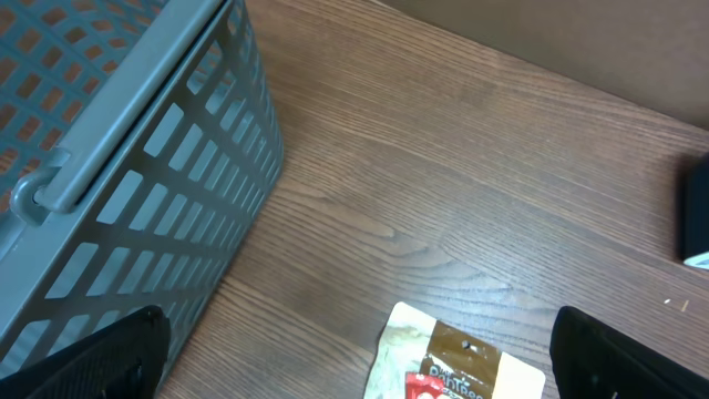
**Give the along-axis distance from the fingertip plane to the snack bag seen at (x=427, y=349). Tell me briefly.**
Approx. 179 mm.

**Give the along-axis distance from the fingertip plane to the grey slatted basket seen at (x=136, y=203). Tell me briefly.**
Approx. 85 mm.

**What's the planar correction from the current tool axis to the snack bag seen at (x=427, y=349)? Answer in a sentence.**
Move 69 mm to the right and 212 mm down.

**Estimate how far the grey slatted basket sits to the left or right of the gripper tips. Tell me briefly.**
Just about 106 mm to the left.

